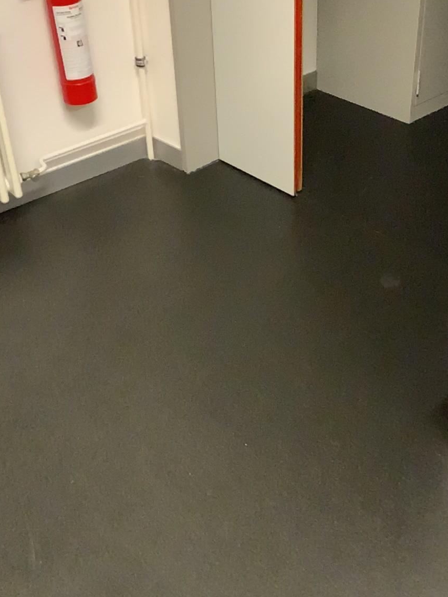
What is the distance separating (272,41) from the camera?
2514 millimetres

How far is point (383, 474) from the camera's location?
5.90 ft

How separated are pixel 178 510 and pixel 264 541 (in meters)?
0.19

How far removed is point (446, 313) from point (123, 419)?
896mm

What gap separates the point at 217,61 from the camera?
2718mm

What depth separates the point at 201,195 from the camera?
2793mm

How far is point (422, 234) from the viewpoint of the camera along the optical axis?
99.7 inches

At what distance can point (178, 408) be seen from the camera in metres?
1.99

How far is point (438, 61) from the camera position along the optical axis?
3.14 meters

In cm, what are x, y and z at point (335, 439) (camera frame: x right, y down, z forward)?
(25, 31, 188)

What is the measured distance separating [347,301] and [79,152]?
1.16m

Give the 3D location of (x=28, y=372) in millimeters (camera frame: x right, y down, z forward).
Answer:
(-486, 183, 2117)

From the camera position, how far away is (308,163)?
293 cm

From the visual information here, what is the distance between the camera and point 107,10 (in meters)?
2.69

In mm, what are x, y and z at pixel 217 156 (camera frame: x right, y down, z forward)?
(-22, -500, 2915)

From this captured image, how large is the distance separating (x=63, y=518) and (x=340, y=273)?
1.05m
